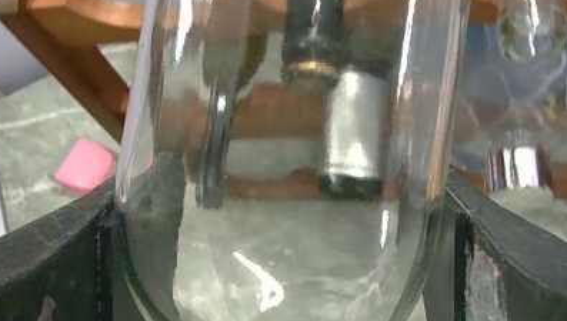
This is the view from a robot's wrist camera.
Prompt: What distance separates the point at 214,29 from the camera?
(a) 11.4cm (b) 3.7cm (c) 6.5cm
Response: a

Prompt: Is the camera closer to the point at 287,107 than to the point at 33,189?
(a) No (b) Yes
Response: b

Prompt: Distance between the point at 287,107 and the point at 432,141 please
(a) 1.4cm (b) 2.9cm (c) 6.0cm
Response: b

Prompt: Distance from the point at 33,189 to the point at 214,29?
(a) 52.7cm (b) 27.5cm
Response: a

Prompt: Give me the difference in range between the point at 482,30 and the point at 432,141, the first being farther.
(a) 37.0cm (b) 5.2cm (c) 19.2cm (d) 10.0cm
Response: c

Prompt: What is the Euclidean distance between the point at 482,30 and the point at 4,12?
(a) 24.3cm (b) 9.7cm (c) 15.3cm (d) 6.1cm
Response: a

